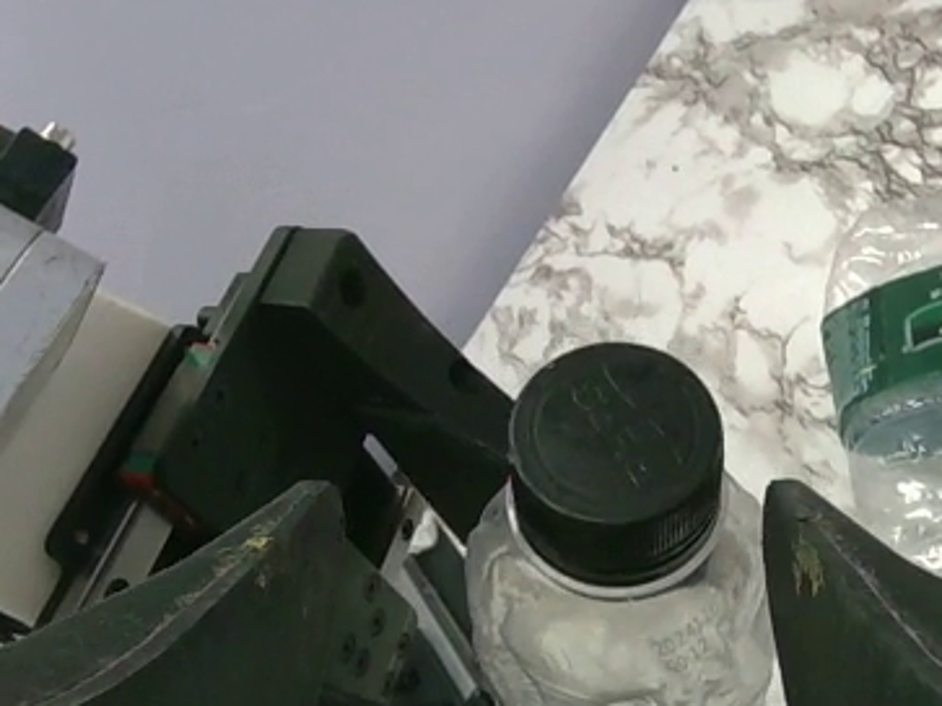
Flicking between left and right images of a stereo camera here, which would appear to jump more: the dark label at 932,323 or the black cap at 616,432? The black cap.
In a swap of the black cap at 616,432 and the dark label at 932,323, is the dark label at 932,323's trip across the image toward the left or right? Left.
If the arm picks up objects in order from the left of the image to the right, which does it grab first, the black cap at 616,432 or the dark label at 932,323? The black cap.
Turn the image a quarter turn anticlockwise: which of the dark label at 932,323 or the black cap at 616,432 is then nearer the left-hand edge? The dark label.
